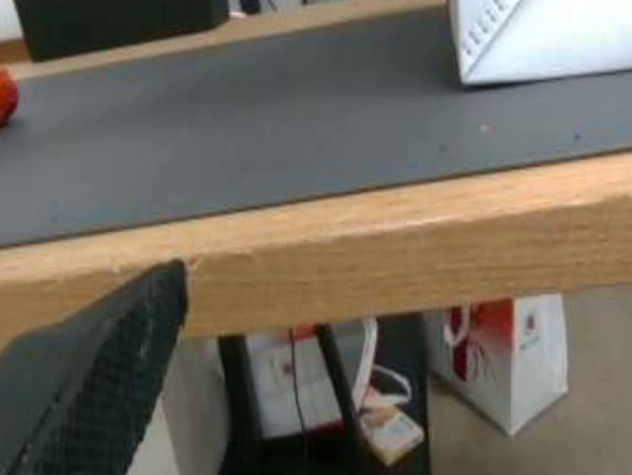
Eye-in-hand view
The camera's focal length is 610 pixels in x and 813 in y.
Which has more distance from the camera: the point at x=484, y=438 or the point at x=190, y=262?
the point at x=484, y=438
What's the z-distance of the point at x=20, y=220 from the camera? Round it.
0.25 meters
quick q: the point at x=460, y=473 under 2 meters from the cam? (Y/N)
Y
please estimate depth for the point at x=72, y=243
Round it.
0.22 meters
